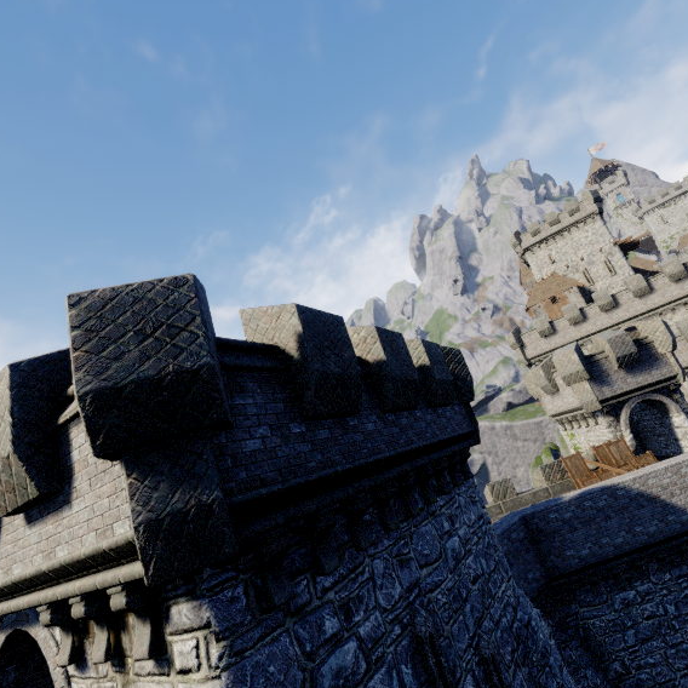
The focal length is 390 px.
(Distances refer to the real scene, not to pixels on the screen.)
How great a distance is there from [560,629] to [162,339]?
19142mm

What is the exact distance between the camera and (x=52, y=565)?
4.96 m

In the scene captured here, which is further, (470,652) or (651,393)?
(651,393)

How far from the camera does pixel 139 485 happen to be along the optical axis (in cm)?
405

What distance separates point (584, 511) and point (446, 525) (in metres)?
10.8

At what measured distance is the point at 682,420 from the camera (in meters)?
20.8

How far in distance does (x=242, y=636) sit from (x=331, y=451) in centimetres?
258

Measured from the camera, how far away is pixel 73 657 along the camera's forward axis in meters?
5.30

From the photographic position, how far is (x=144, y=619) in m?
4.49

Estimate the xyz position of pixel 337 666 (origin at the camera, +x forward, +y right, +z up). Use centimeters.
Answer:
(505, -9, -430)

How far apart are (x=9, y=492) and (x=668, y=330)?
2816 cm

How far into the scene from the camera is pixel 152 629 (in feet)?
14.5

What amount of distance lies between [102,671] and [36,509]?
7.62ft

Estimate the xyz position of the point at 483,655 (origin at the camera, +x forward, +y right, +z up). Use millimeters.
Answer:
(7819, 2910, -6497)

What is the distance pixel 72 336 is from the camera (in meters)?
4.17

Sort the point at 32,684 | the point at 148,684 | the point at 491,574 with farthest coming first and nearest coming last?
the point at 491,574, the point at 32,684, the point at 148,684

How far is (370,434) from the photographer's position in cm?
725

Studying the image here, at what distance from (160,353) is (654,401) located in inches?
1048

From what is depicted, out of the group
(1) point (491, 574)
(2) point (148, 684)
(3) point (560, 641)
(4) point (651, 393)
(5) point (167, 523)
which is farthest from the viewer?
(4) point (651, 393)

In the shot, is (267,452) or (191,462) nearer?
(191,462)

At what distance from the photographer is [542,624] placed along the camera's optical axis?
10.5 metres

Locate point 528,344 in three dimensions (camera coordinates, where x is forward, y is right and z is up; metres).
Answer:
(41.79, 20.20, -0.16)
